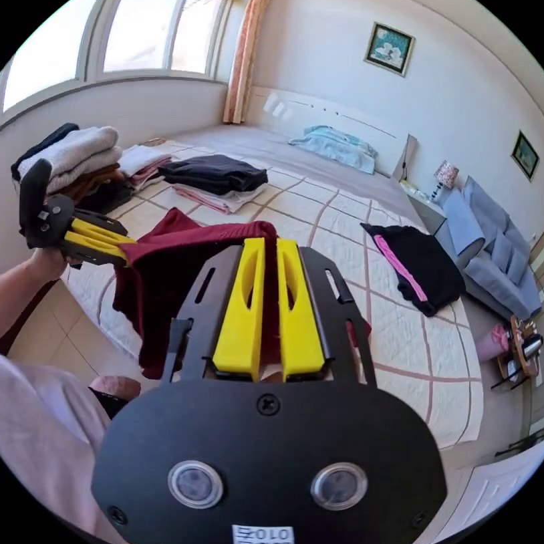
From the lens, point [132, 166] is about 49 cm away.
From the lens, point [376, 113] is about 134 cm away.
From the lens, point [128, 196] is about 49 cm away.
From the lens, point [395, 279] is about 49 cm away.
